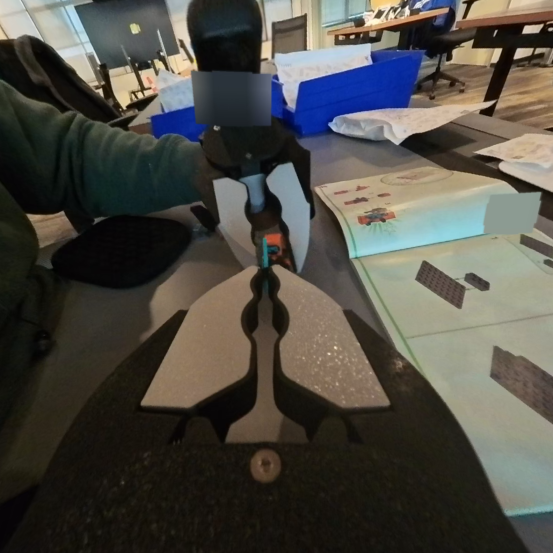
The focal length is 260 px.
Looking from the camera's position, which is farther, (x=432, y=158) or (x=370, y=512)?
(x=432, y=158)

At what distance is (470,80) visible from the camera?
3.717 metres

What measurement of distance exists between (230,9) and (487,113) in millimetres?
2692

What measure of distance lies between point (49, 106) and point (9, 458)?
38.9cm

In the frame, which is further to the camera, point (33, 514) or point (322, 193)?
point (322, 193)

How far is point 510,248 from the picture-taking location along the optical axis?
25.0 centimetres

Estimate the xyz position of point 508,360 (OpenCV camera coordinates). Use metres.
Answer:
(0.153, 0.056, 0.176)

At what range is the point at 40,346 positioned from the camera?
0.788ft

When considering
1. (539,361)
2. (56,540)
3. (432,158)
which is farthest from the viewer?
(432,158)

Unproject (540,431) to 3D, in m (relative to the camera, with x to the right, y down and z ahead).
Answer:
(0.144, 0.086, 0.145)

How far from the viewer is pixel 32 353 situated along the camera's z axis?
0.769ft

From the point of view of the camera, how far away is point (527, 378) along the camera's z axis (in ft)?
0.545

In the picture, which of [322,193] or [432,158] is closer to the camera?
[322,193]

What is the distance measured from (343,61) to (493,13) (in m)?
1.817

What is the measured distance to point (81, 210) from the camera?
0.376 metres

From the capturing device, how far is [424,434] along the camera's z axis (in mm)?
58

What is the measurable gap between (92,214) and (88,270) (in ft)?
0.432

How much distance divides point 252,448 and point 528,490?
16.5 cm

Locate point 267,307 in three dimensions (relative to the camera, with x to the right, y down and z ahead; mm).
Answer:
(-10, 30, 241)

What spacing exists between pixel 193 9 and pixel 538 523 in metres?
0.317

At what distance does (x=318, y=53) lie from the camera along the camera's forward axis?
0.688 m

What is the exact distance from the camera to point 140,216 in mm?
383

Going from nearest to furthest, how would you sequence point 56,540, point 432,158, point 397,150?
1. point 56,540
2. point 432,158
3. point 397,150
